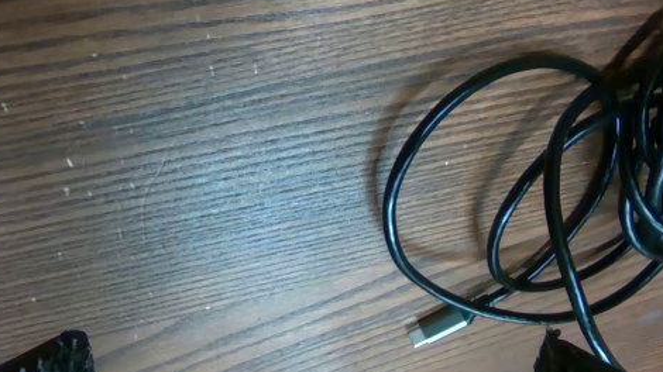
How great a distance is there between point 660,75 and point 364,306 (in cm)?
14.2

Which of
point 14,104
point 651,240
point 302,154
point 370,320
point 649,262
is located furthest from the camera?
point 649,262

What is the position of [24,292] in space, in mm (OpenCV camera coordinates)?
(-112, 39, 163)

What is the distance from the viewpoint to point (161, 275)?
0.565 feet

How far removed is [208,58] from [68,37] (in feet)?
0.12

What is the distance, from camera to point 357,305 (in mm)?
206

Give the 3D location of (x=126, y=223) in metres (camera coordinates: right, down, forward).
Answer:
(-0.071, 0.013, 0.157)

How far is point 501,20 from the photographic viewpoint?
147 mm

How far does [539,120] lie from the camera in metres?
0.17

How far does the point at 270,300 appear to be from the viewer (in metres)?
0.19

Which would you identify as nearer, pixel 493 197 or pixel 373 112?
pixel 373 112

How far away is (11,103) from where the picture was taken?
0.13 metres

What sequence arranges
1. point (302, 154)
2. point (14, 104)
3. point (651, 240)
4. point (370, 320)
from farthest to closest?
point (370, 320) → point (651, 240) → point (302, 154) → point (14, 104)

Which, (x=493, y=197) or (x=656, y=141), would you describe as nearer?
(x=656, y=141)

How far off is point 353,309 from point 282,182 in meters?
0.08

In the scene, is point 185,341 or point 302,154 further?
point 185,341

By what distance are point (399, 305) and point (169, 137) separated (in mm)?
129

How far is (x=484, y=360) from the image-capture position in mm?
255

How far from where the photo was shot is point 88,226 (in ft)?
0.51

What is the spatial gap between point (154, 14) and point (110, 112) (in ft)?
0.11

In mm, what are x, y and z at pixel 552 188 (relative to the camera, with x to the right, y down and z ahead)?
(76, 1, 159)

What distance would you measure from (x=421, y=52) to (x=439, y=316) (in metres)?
0.13

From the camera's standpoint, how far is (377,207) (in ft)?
0.58
